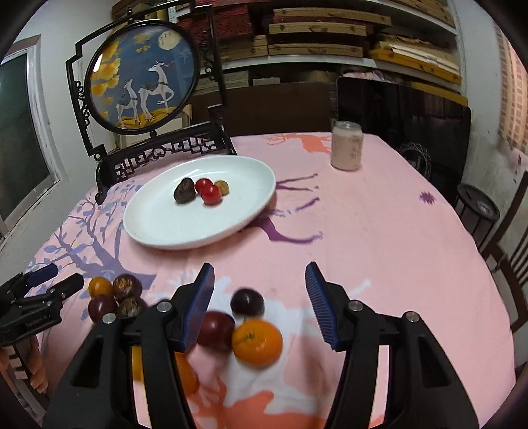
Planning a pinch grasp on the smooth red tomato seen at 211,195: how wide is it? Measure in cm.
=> 3.2 cm
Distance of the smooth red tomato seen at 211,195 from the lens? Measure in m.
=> 0.307 m
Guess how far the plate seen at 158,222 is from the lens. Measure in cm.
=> 29.7 cm
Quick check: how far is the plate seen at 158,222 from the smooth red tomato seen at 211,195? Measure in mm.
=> 98 mm
